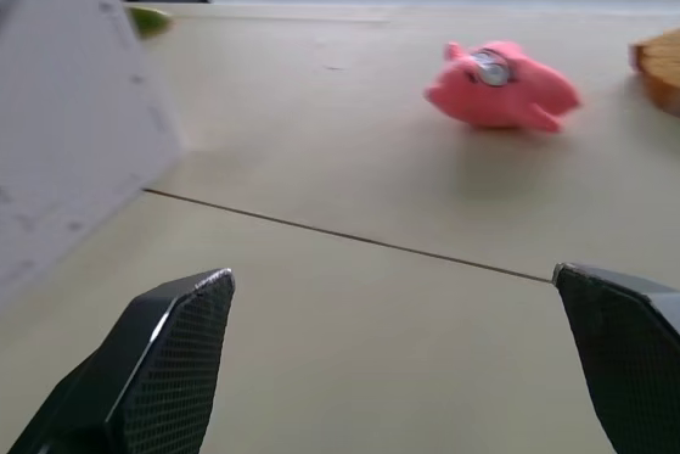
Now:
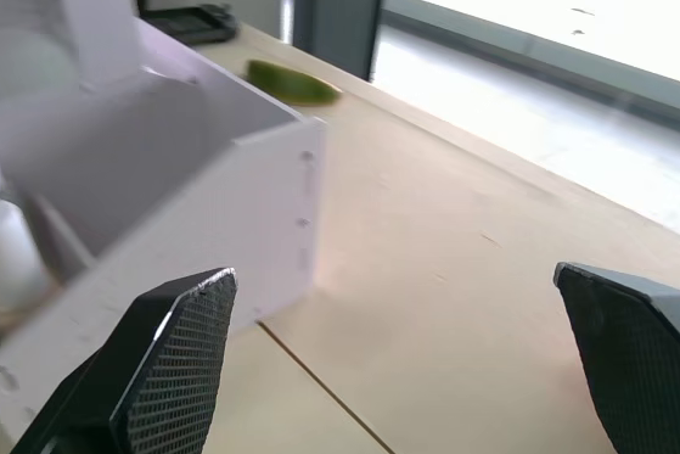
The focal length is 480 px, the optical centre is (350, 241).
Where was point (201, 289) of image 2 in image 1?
on the gripper
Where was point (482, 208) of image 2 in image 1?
[323, 51]
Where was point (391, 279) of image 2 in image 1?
[254, 122]
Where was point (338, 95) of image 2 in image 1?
[170, 19]
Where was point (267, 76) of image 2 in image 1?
hidden
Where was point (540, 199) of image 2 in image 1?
[373, 28]
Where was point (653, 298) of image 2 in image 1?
on the gripper
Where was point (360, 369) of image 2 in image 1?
[244, 185]
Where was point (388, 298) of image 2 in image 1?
[255, 134]
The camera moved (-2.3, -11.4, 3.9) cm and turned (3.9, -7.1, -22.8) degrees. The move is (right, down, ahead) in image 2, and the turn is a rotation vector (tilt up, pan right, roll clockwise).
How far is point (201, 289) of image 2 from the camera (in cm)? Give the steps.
Same point in image 1: it moves with the camera, so can't triangulate
Depth by eye ≈ 8.4 cm
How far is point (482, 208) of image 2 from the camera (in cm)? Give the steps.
Same point in image 1: (323, 51)
Lens distortion: small
Corrected for the turn = (323, 51) rotated by (-3.9, 7.1, 22.8) degrees = (449, 101)
Parallax in y = 101 - 208 = -107 px
Pixels from centre = 101 - 241 = -140 px
Depth = (focal length * move down - pixels from centre * move ahead) / parallax = (480 * (-11.4) - (-140) * 3.9) / (-107) = (-5472 - (-546)) / (-107) = -4926 / (-107) = 46.0 cm
